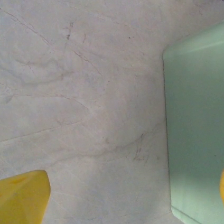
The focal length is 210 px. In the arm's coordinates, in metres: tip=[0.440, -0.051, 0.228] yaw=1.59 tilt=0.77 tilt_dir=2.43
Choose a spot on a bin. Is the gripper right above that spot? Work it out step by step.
Bin: at (220, 122)
Where the gripper would land: (46, 141)
Offset right in the image ≈ 0.181 m
Offset up in the image ≈ 0.023 m
Image right, in the arm's axes = (cos(yaw), sin(yaw)) = (cos(1.59), sin(1.59)) = (-0.019, 1.000)
Image up, in the arm's axes = (-sin(yaw), cos(yaw)) = (-1.000, -0.019)
Move = offset right × image right + offset up × image up = 0.181 × (-0.019, 1.000) + 0.023 × (-1.000, -0.019) = (-0.026, 0.181) m
Goal = tip + move = (0.440, -0.051) + (-0.026, 0.181) = (0.414, 0.130) m
Length of the move = √((-0.026)² + 0.181²) = 0.183 m
Lined up (within 0.02 m)? 0.183 ≥ 0.02, so no
